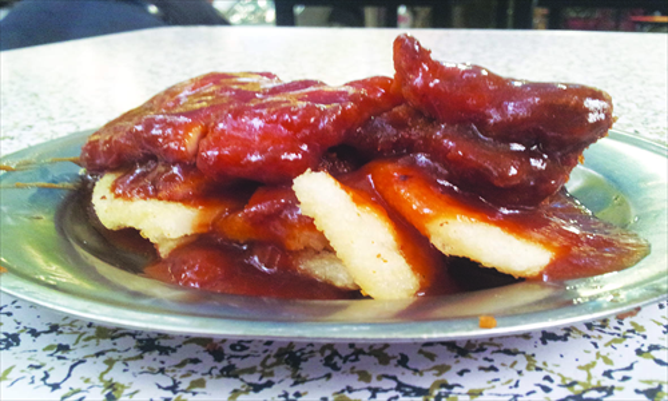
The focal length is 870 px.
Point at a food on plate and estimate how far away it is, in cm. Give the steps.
Position in the image: (357, 183)
Edge pixels: (88, 171), (645, 243)
Size in pixels = sqrt((645 - 88)^2 + (243 - 171)^2) = 562 px
True size ≈ 15.6 cm
Depth = focal length * true size / size in pixels = 870 * 15.6 / 562 = 24.1 cm
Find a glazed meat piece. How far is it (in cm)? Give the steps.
Position in the image: (239, 126)
Edge pixels: (84, 145), (400, 102)
Size in pixels = sqrt((400 - 84)^2 + (145 - 102)^2) = 319 px
True size ≈ 9.2 cm
Depth = focal length * true size / size in pixels = 870 * 9.2 / 319 = 25.1 cm
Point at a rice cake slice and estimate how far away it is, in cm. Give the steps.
Position in the image: (458, 223)
Edge pixels: (372, 174), (541, 270)
Size in pixels = sqrt((541 - 372)^2 + (270 - 174)^2) = 194 px
True size ≈ 5.0 cm
Depth = focal length * true size / size in pixels = 870 * 5.0 / 194 = 22.4 cm
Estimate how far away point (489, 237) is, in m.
0.225
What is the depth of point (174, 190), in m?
0.258
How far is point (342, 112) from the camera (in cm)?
24.4
